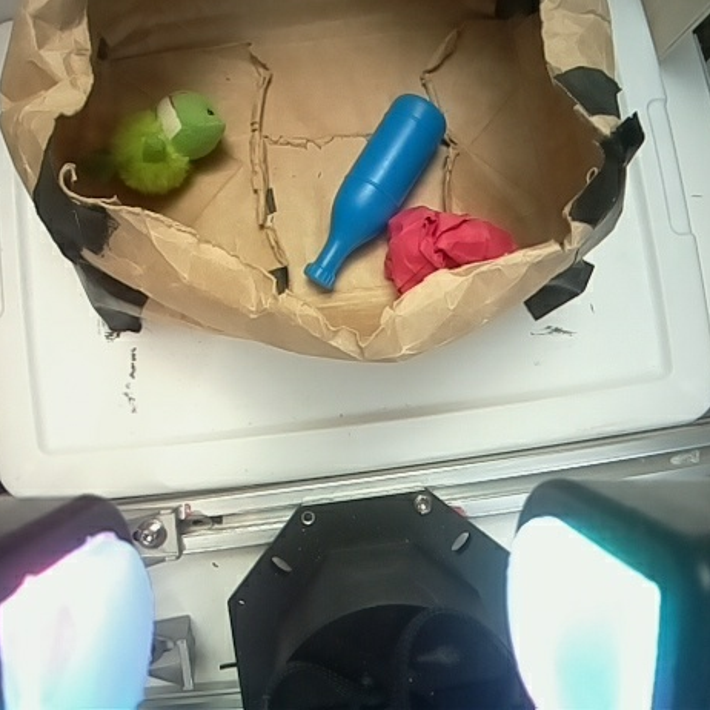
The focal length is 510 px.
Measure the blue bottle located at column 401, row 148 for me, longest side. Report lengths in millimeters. 110 mm.
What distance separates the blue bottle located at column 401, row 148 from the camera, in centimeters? 26.0 cm.
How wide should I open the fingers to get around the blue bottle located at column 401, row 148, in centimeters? 3.1 cm.
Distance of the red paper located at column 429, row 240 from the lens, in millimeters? 239 mm.
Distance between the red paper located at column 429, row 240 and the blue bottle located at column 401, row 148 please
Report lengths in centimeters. 5.7 cm.
